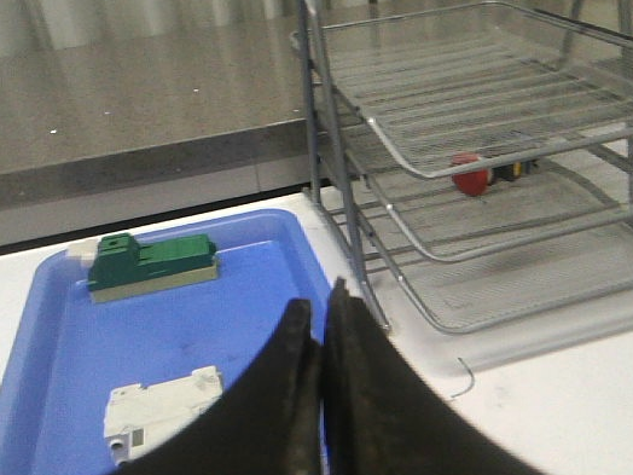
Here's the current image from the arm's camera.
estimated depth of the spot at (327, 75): 0.478 m.
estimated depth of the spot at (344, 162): 0.499 m.
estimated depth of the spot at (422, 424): 0.075 m.
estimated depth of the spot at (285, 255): 0.606 m.
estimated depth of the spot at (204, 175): 0.696 m.
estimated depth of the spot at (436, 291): 0.535 m.
